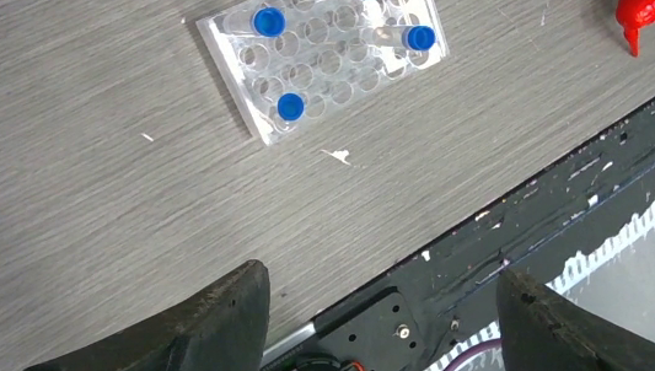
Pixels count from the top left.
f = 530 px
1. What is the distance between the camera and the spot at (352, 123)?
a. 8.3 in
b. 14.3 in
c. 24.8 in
b.
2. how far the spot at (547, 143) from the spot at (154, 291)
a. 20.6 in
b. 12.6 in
b.
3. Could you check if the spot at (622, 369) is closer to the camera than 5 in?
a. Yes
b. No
a.
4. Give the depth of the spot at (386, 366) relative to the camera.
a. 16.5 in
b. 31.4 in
a.
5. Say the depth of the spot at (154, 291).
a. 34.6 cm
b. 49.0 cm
a.
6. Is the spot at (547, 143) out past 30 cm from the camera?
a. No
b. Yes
b.
